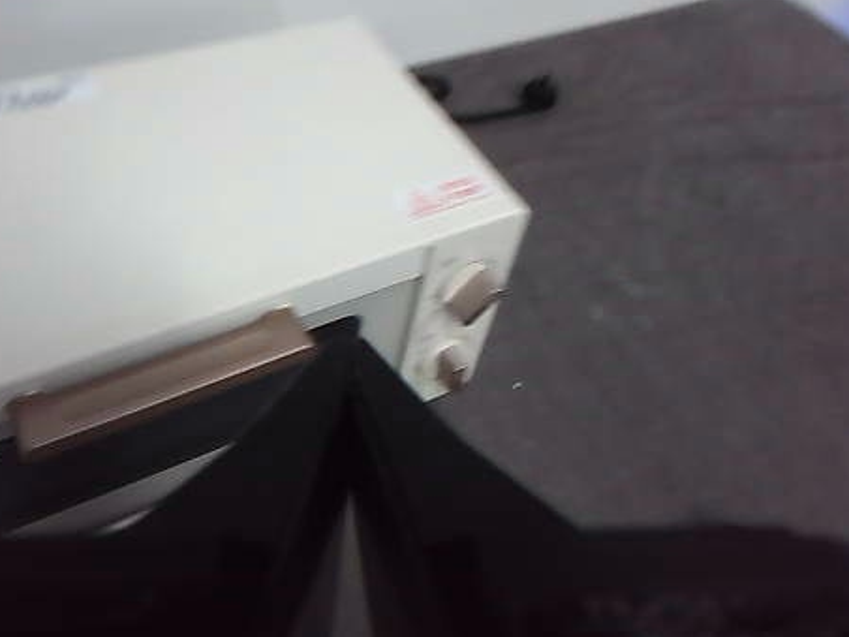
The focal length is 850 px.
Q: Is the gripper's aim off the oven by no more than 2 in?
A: no
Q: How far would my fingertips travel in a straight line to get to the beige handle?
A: I estimate 11.0 in.
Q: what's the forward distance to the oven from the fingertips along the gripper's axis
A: Something like 11.2 in.
